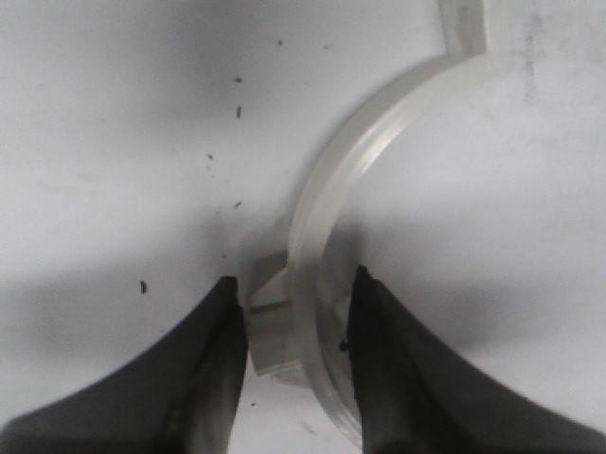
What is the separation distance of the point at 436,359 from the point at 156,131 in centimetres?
8.3

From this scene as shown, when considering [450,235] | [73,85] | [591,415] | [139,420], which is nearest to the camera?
[139,420]

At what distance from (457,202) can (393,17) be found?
0.052 meters

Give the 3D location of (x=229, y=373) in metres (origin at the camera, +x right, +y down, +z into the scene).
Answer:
(-0.016, 0.036, 0.101)

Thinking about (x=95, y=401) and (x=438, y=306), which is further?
(x=438, y=306)

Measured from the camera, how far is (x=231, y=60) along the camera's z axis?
11.4 centimetres

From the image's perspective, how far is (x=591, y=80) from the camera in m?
0.125

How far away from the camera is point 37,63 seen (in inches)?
4.31

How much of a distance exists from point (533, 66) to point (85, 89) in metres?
0.113

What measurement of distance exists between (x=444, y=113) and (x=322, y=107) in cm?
3.3

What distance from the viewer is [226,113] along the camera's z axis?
0.117 meters

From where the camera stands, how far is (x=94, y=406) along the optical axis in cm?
6.6

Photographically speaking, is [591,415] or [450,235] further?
[591,415]

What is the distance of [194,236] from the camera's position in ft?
0.407

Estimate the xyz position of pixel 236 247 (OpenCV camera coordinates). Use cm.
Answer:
(-1.8, 1.1, 12.6)

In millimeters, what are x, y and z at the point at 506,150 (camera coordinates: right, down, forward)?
(55, -15, 127)

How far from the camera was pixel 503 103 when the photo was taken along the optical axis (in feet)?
0.406

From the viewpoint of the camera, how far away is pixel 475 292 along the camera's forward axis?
0.137m

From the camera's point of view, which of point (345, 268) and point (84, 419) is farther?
point (345, 268)

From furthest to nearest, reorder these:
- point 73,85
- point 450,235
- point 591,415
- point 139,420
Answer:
1. point 591,415
2. point 450,235
3. point 73,85
4. point 139,420

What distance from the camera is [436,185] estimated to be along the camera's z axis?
0.128m

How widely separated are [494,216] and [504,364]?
1.90 inches

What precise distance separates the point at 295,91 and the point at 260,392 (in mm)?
87
